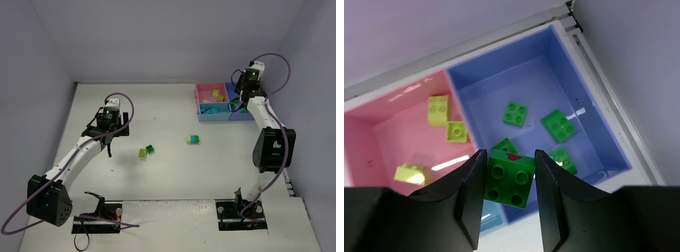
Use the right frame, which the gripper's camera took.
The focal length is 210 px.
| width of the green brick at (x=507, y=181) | 2.9cm |
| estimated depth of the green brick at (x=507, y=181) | 13.1cm |
